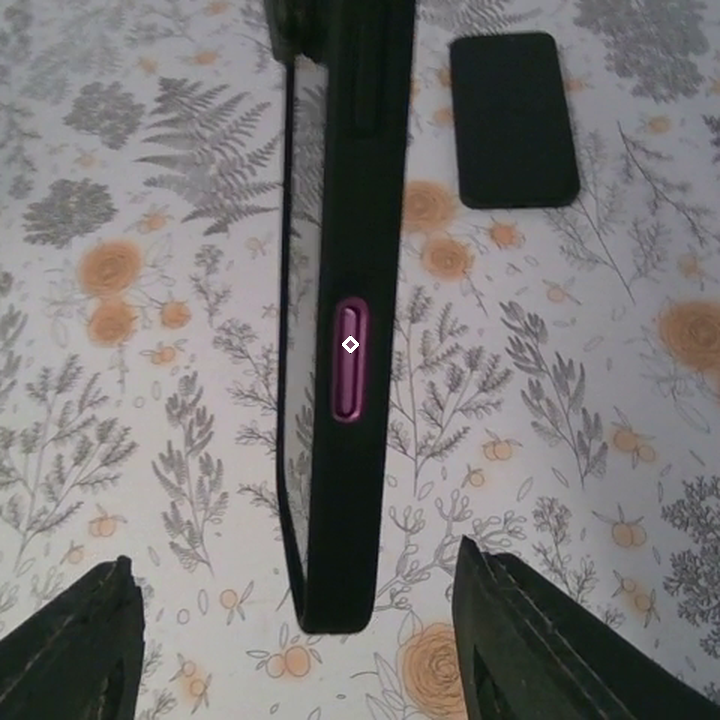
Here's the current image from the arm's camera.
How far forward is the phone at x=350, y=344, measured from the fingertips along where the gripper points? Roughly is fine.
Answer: 16 millimeters
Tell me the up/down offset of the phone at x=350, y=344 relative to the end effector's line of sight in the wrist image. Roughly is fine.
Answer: up: 33 millimeters
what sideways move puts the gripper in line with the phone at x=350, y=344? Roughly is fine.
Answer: right: 6 millimeters
